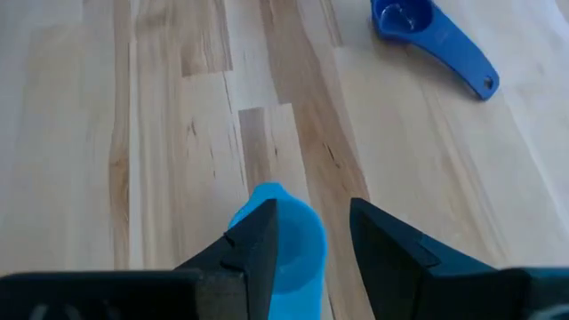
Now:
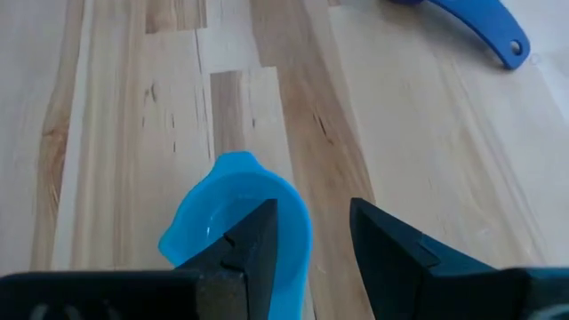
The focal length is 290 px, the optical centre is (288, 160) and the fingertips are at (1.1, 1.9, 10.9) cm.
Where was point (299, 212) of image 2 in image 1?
[316, 227]
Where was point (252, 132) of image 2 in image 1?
[275, 160]
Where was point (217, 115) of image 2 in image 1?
[246, 146]
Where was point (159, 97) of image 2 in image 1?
[198, 132]
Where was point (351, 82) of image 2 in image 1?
[353, 114]
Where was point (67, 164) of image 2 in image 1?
[131, 192]
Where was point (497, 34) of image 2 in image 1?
[471, 72]
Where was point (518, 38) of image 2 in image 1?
[490, 74]
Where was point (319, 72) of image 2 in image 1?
[327, 107]
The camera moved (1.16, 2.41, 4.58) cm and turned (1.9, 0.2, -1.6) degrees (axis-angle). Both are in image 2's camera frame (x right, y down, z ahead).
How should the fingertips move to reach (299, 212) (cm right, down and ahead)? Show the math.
In image 1: (316, 227)
Lens distortion: small
Without the rotation = (316, 227) rotated by (-1.9, -0.2, 1.6) degrees = (313, 238)
Parallax in y = 238 - 212 = 26 px
Pixels from centre = 238 - 160 = 78 px
Depth = (focal length * move down - pixels from centre * move ahead) / parallax = (290 * 2.41 - 78 * 4.58) / 26 = (698.9 - 357.24) / 26 = 341.66 / 26 = 13.1 cm
Right of the camera = (x - centre x) * depth / focal length = (299 - 288) * 13.1 / 290 = 0.5 cm
Down from the camera = (y - centre y) * depth / focal length = (212 - 160) * 13.1 / 290 = 2.3 cm
From the fingertips = (right, down, depth) - fingertips = (0.5, 2.3, 13.1) - (1.1, 1.9, 10.9) = (-0.6, 0.4, 2.2) cm
Between the fingers? no
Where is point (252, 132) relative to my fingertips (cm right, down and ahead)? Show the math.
In image 1: (275, 160)
Lens distortion: small
Without the rotation = (275, 160) rotated by (-1.9, -0.2, 1.6) degrees = (274, 169)
Parallax in y = 169 - 132 = 37 px
Pixels from centre = 169 - 160 = 9 px
Depth = (focal length * move down - pixels from centre * move ahead) / parallax = (290 * 2.41 - 9 * 4.58) / 37 = (698.9 - 41.22) / 37 = 657.68 / 37 = 17.8 cm
Right of the camera = (x - centre x) * depth / focal length = (252 - 288) * 17.8 / 290 = -2.2 cm
Down from the camera = (y - centre y) * depth / focal length = (132 - 160) * 17.8 / 290 = -1.7 cm
From the fingertips = (right, down, depth) - fingertips = (-2.2, -1.7, 17.8) - (1.1, 1.9, 10.9) = (-3.3, -3.6, 6.9) cm
Between the fingers? no
